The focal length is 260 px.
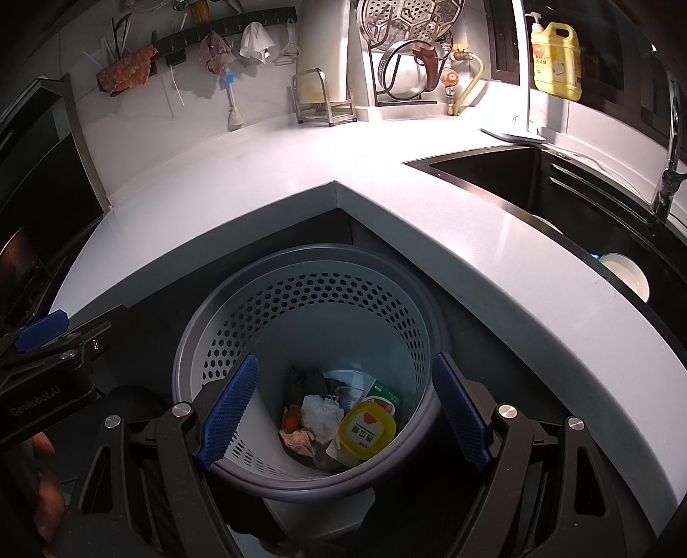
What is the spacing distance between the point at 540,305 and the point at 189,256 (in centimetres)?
31.6

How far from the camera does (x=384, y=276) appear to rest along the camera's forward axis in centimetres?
28.1

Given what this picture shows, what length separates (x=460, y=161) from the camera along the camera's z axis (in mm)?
321

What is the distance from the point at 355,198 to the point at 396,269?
0.281 feet

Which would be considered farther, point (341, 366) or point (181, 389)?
point (341, 366)

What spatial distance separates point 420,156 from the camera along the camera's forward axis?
326mm

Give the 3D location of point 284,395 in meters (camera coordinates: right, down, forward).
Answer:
(-0.102, 0.173, 0.416)

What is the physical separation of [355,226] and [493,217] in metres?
0.190

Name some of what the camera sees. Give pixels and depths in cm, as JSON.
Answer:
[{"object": "grey perforated trash bin", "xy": [223, 343], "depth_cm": 29.5}, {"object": "yellow round lid", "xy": [367, 432], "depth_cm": 30.5}, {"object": "black sink", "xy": [536, 184], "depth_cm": 43.9}, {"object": "orange scrap", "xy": [291, 419], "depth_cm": 38.0}, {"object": "green-white carton", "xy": [384, 393], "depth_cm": 35.1}, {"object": "dark rag", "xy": [307, 379], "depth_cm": 41.6}]

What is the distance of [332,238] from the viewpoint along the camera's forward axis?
0.348m

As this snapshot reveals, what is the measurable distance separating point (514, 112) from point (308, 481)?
2.735ft

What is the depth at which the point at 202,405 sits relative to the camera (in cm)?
7.5

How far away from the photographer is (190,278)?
26.7 centimetres

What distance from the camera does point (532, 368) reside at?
13.5 cm

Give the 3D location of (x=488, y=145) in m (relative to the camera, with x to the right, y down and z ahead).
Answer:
(0.255, -0.263, 0.366)

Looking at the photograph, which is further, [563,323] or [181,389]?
[181,389]

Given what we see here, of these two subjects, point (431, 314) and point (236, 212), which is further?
point (236, 212)

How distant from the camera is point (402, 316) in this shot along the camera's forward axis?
0.286m
